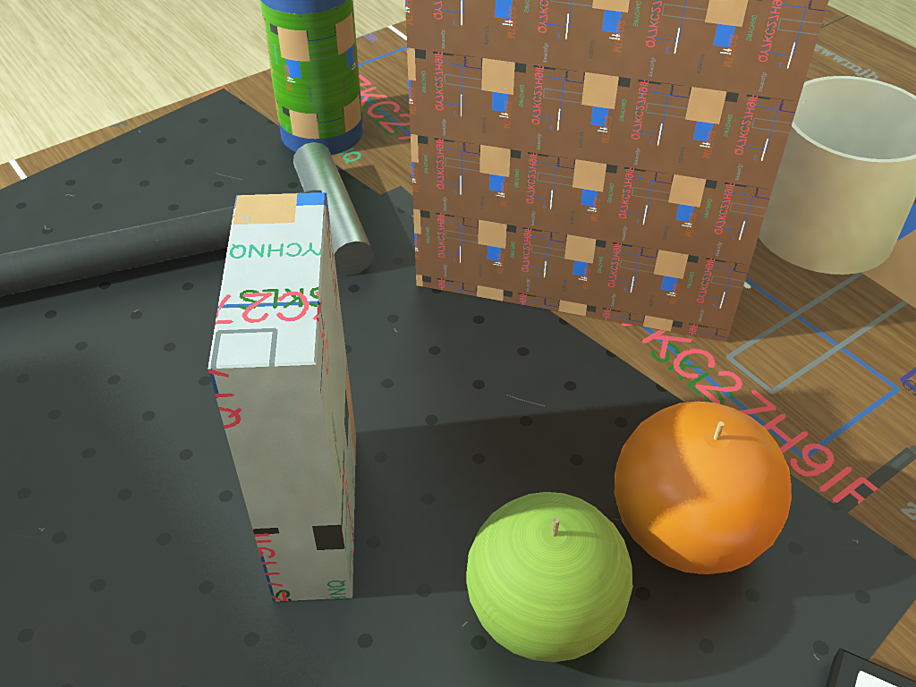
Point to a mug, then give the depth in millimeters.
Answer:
[838, 190], 568 millimeters

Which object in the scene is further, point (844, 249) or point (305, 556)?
point (844, 249)

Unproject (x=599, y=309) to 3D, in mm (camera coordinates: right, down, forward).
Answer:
(85, -21, 577)

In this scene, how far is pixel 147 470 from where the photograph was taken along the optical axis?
506 mm

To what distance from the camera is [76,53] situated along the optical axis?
8.014ft

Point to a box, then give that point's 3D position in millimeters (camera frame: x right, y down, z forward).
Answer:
(288, 393), at (-61, 18, 346)

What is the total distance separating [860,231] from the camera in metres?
0.59

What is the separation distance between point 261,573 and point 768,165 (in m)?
0.32

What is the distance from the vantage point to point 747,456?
1.388ft

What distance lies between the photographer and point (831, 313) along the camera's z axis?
0.59m

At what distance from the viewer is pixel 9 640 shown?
0.44 m

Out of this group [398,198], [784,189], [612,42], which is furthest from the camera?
[398,198]

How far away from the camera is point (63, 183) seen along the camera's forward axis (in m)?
0.67

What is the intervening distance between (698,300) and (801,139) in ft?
0.38

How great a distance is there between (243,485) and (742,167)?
11.33 inches

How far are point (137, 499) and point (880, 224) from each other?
1.497 feet

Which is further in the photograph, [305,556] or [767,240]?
[767,240]

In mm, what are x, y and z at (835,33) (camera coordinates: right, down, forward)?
(320, -263, 819)

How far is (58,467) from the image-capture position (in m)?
0.51
